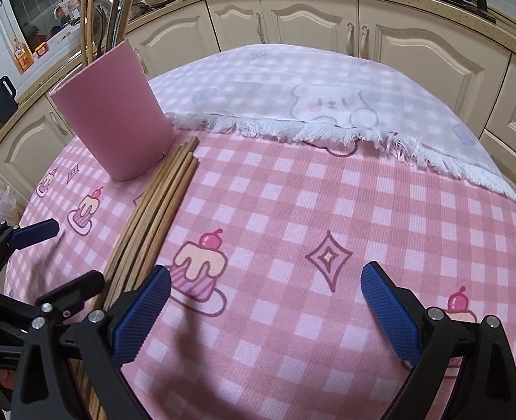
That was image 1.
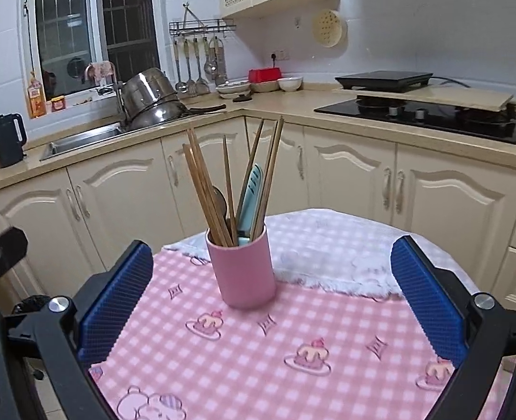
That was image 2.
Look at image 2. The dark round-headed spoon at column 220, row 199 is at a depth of 411 millimetres.
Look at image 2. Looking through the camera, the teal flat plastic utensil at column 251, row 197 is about 411 millimetres away.
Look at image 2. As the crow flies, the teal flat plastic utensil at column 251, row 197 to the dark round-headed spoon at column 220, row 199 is 43 millimetres.
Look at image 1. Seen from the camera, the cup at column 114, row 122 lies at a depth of 151 millimetres.
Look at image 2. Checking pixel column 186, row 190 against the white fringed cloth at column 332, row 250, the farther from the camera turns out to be pixel column 186, row 190.
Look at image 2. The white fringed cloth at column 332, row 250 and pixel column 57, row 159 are 1065 millimetres apart.
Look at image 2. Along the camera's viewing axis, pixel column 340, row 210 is 1109 millimetres out.
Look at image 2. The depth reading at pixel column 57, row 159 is 975 millimetres.
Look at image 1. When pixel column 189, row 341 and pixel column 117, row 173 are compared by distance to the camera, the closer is pixel column 189, row 341.
